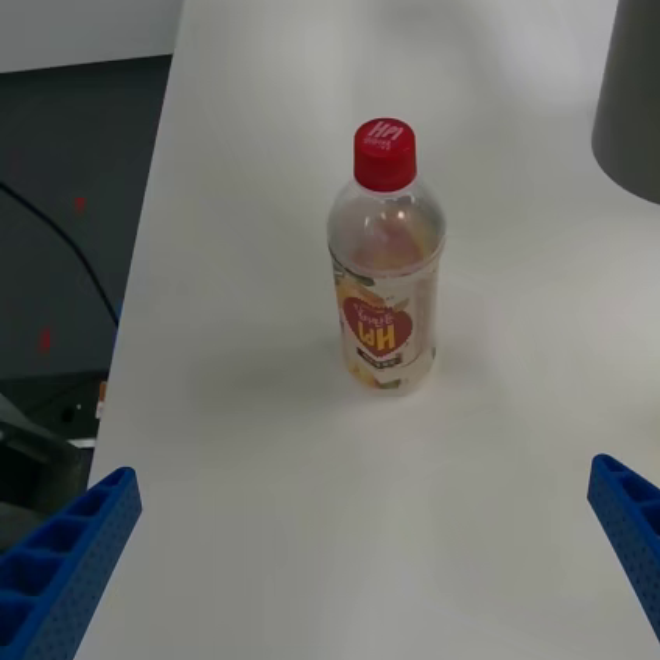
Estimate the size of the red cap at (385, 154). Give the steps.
Actual size ~ 3.6 cm
Endpoints: (385, 119), (385, 192)
Size in pixels = 192 - 119 = 73 px
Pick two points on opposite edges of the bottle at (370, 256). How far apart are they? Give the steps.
Actual size ~ 5.9 cm
Endpoints: (332, 256), (439, 256)
Size in pixels = 439 - 332 = 107 px
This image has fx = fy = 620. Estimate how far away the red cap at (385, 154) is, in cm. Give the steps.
Depth = focal length * actual size / size in pixels = 620 * 3.6 / 73 = 30.6 cm
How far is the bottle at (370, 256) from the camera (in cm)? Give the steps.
Depth = focal length * actual size / size in pixels = 620 * 5.9 / 107 = 34.2 cm
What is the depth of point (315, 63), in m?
0.691
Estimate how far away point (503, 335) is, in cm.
47.2
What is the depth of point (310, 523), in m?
0.390
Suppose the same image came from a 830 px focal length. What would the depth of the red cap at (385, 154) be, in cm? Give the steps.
Depth = focal length * actual size / size in pixels = 830 * 3.6 / 73 = 40.9 cm
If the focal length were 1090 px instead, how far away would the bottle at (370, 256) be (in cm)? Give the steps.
Depth = focal length * actual size / size in pixels = 1090 * 5.9 / 107 = 60.1 cm
